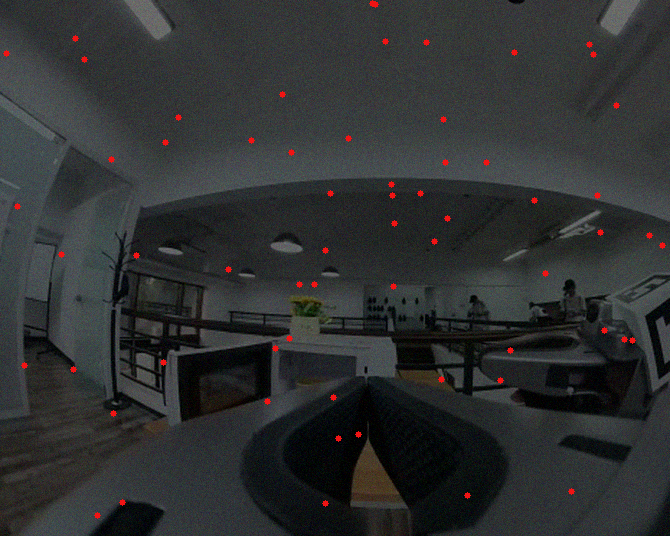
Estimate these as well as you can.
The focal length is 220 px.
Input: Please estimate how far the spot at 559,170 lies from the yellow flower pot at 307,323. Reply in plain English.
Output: The spot at 559,170 and the yellow flower pot at 307,323 sit about 243 cm from each other.
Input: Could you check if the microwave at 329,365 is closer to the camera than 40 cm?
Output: Nope.
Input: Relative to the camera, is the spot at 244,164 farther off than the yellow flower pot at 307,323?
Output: Yep.
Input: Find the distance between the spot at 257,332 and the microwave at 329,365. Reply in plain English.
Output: distance from the spot at 257,332 to the microwave at 329,365 is roughly 92 cm
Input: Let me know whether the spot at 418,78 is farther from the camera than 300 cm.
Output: Nope.
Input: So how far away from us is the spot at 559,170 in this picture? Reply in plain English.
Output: Looking through the camera, the spot at 559,170 is about 126 cm away.
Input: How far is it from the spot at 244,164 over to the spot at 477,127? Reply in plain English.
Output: Going straight from the spot at 244,164 to the spot at 477,127 covers 217 cm.
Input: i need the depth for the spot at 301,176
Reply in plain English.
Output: Measured from the camera, the spot at 301,176 is 173 cm away.
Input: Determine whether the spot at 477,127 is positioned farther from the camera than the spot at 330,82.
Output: Nope.
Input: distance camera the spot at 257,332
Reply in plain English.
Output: The camera depth at the spot at 257,332 is 163 cm.
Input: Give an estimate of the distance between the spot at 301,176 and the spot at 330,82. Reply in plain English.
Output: The spot at 301,176 and the spot at 330,82 sit about 118 cm from each other.
